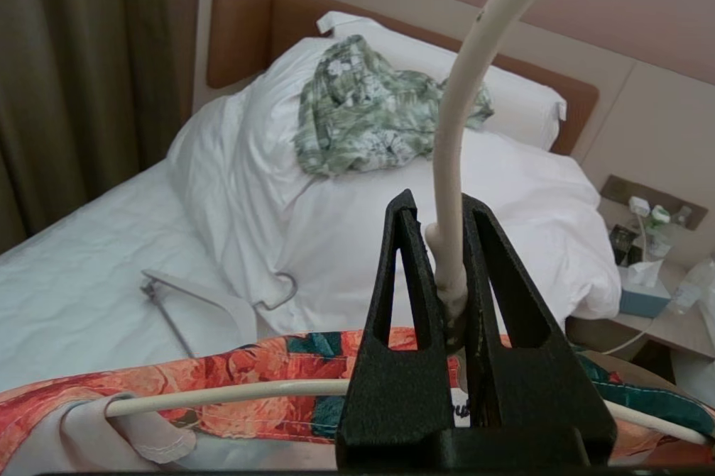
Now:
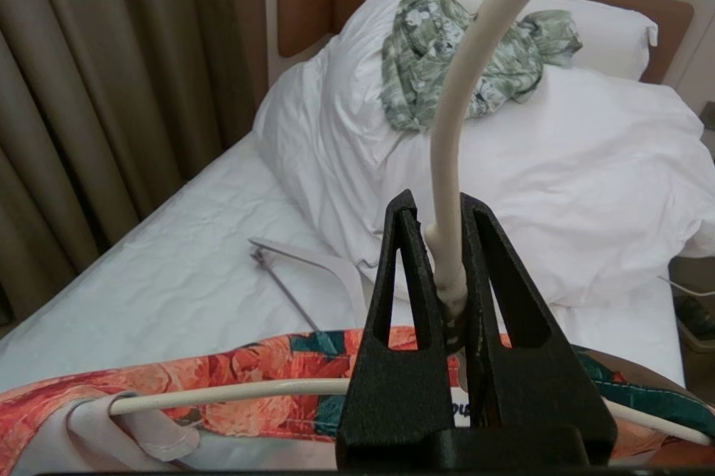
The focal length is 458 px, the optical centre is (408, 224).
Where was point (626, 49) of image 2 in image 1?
[538, 120]
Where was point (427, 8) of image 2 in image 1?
[349, 60]
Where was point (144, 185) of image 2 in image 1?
[40, 203]
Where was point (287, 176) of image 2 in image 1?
[194, 208]
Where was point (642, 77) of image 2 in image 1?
[552, 148]
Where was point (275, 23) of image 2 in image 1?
[204, 54]
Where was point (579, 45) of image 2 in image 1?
[490, 111]
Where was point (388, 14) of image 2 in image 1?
[312, 61]
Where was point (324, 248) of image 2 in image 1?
[223, 286]
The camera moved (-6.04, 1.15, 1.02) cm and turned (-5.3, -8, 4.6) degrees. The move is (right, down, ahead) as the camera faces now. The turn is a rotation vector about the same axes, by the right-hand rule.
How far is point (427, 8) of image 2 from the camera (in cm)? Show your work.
Same point in image 1: (349, 60)
Lens distortion: small
Without the rotation = (349, 60) rotated by (5.3, 8, -4.6) degrees = (397, 15)
Parallax in x = 397 - 427 = -30 px
Pixels from centre = 397 - 408 = -11 px
Depth = (focal length * move right - pixels from centre * move ahead) / parallax = (458 * (-6.04) - (-11) * 1.02) / (-30) = (-2766.32 - (-11.22)) / (-30) = -2755.1 / (-30) = 91.8 cm
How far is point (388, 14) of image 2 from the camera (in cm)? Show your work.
Same point in image 1: (312, 61)
Lens distortion: small
Without the rotation = (312, 61) rotated by (5.3, 8, -4.6) degrees = (360, 22)
Parallax in x = 360 - 388 = -28 px
Pixels from centre = 360 - 408 = -48 px
Depth = (focal length * move right - pixels from centre * move ahead) / parallax = (458 * (-6.04) - (-48) * 1.02) / (-28) = (-2766.32 - (-48.96)) / (-28) = -2717.36 / (-28) = 97.0 cm
